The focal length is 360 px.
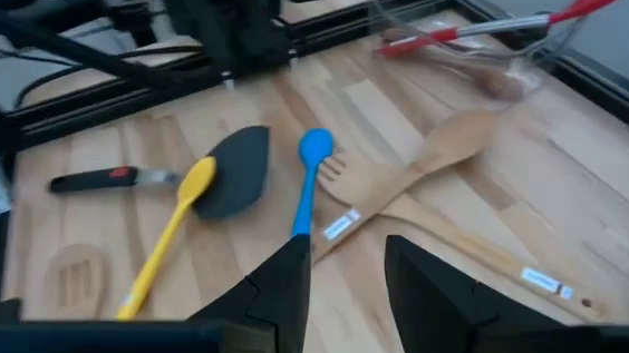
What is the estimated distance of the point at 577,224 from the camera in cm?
36.4

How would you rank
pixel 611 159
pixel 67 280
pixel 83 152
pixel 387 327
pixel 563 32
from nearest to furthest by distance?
pixel 387 327 → pixel 67 280 → pixel 611 159 → pixel 563 32 → pixel 83 152

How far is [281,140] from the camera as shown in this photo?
1.557 feet

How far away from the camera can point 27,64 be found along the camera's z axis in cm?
57.1

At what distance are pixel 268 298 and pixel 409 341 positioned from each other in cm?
3.8

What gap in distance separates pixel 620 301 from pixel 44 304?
53.6 centimetres

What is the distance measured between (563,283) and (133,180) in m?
0.46

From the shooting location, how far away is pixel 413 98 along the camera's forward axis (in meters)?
0.51

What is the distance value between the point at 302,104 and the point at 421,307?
0.46 m

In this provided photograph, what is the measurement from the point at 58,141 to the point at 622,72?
2.526ft

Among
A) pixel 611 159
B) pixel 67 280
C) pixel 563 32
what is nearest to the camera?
pixel 67 280

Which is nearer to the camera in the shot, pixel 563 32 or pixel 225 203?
pixel 225 203

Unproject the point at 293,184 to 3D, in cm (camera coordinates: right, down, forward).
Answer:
(-2.4, 0.9, 42.7)

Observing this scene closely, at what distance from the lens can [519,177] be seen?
1.336ft

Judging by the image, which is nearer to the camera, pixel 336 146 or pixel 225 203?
pixel 225 203

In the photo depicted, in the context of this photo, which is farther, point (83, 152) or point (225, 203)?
point (83, 152)

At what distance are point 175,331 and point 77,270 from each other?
1.355ft

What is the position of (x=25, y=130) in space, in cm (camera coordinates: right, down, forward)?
(-40.2, -6.3, 50.2)

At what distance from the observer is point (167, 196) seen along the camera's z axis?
429 mm

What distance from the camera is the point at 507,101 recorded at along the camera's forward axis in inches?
19.18

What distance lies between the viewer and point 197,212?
397mm

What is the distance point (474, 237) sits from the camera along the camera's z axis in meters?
0.36

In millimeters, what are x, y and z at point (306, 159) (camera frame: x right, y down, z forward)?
(-10, -20, 439)
